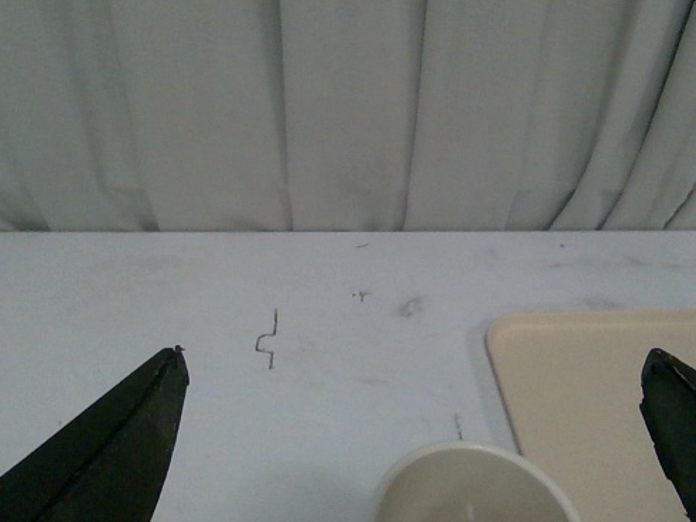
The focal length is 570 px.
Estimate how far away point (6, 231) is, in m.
0.61
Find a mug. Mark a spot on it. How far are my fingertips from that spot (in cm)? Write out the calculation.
Where the fingertips would meet: pixel (401, 343), depth ~ 10.2 cm
Mug: pixel (476, 502), depth ~ 30.1 cm
Forward = object depth - fingertip depth = 30.1 - 10.2 = 19.9 cm
Right of the fingertips ~ 5.8 cm
Down from the fingertips ~ 12.8 cm
Total distance = sqrt(forward**2 + right**2 + down**2) = sqrt(19.9**2 + 5.8**2 + 12.8**2) = 24.4 cm
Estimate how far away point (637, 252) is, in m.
0.58
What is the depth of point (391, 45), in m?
0.48
